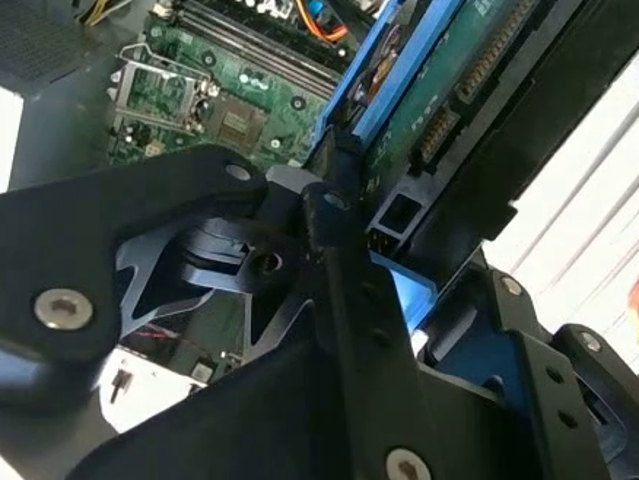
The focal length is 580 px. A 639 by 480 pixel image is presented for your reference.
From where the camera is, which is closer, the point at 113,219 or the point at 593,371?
the point at 113,219

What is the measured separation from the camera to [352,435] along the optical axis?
0.067 m

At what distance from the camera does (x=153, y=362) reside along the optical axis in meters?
0.398

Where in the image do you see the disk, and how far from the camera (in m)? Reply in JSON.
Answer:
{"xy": [474, 41], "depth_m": 0.112}

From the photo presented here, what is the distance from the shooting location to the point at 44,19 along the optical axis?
1.333 ft

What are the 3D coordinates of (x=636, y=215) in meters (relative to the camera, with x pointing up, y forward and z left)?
(0.021, 0.470, -0.268)

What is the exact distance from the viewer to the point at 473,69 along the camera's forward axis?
111 millimetres

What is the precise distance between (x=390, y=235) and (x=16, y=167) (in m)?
0.305

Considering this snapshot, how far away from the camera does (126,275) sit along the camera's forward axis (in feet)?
0.322

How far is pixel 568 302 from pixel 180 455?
0.527 metres

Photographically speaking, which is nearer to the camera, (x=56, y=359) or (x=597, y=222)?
(x=56, y=359)

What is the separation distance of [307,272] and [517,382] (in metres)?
0.040

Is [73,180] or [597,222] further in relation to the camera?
[597,222]

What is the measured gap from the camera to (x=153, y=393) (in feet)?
2.225

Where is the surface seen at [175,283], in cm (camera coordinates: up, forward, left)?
(-0.8, 11.0, 2.7)

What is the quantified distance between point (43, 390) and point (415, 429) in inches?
1.73

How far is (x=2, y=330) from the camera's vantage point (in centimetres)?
6.6

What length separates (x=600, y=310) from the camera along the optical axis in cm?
52.8
